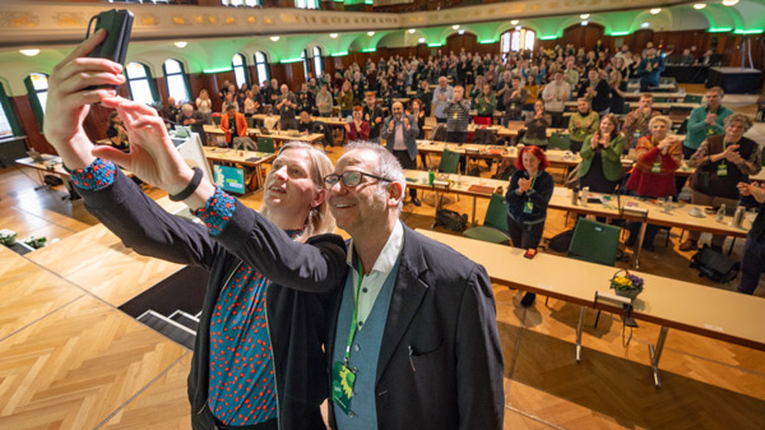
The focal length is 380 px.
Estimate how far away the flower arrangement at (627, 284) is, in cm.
293.4
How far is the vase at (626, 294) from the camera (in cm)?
291.4
